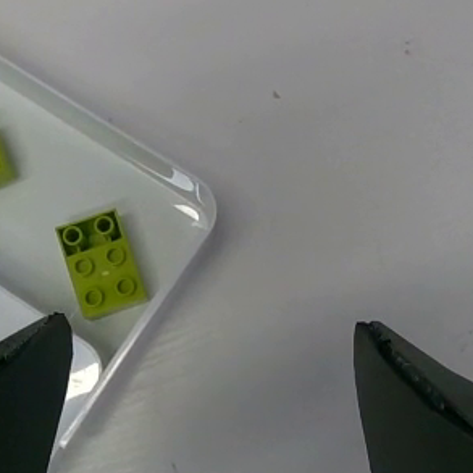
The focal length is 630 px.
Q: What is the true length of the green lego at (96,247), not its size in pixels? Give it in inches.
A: 1.9 inches
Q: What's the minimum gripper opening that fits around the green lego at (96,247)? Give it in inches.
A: 1.3 inches
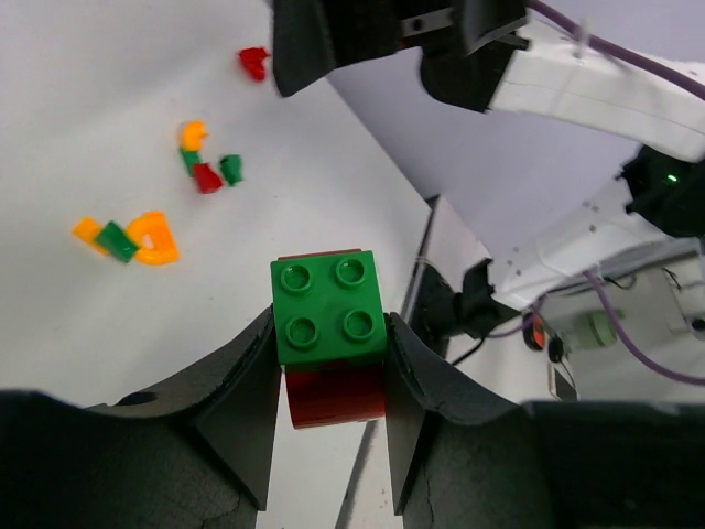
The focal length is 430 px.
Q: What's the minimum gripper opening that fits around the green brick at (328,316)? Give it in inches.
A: 1.2 inches
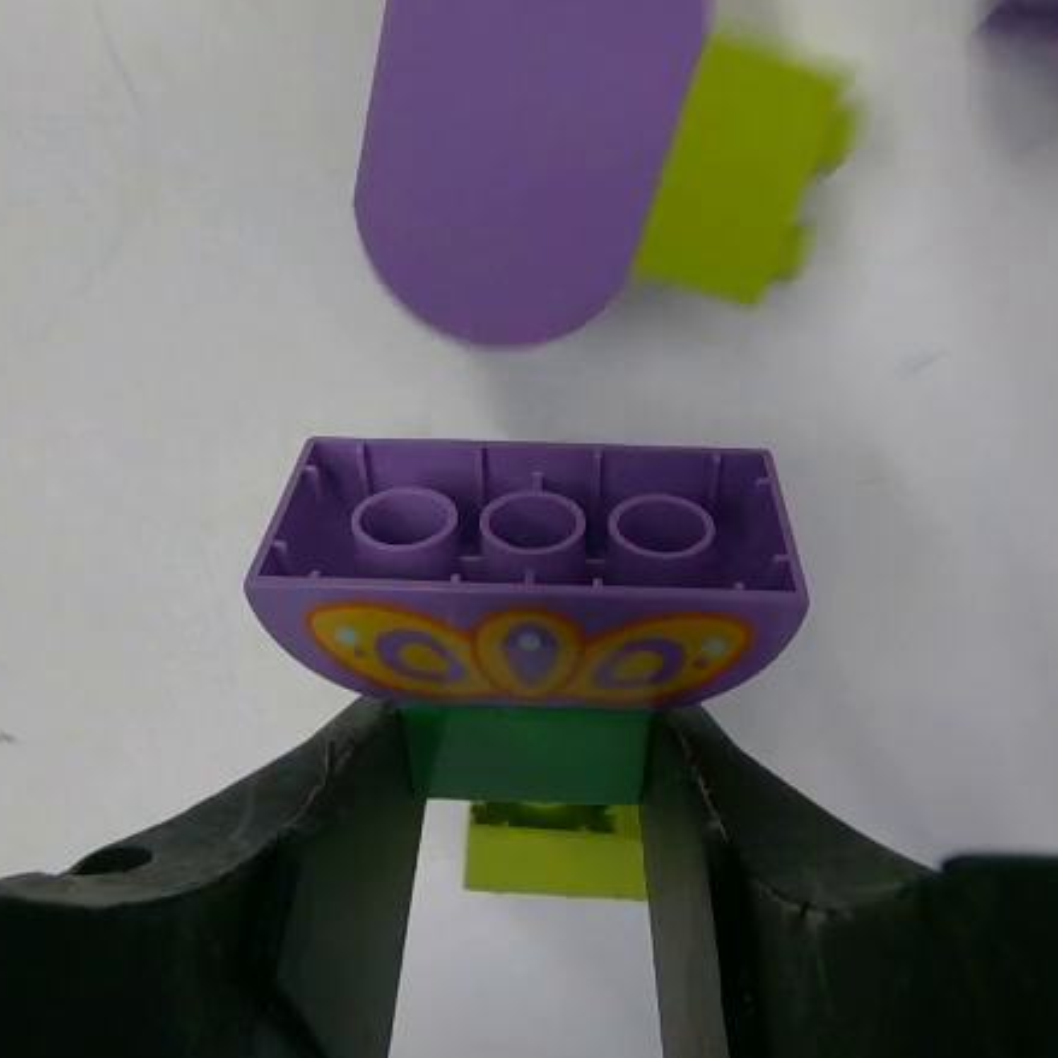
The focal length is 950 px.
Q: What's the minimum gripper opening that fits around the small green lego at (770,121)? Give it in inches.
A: 0.7 inches
